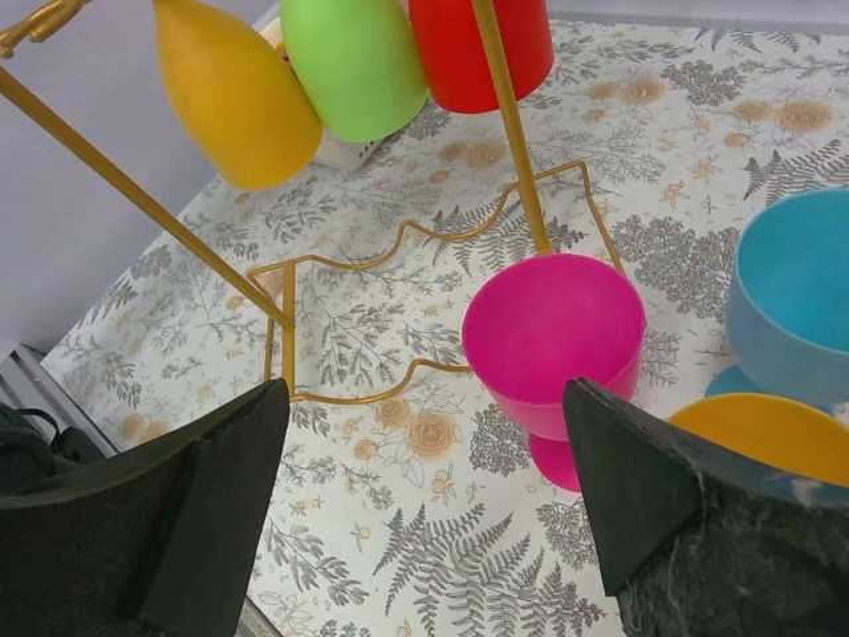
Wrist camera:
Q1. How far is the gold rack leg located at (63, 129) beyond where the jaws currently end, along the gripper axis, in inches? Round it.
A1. 7 in

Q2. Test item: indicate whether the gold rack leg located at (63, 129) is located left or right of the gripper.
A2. Left

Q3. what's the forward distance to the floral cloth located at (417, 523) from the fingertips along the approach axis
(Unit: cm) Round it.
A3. 5 cm

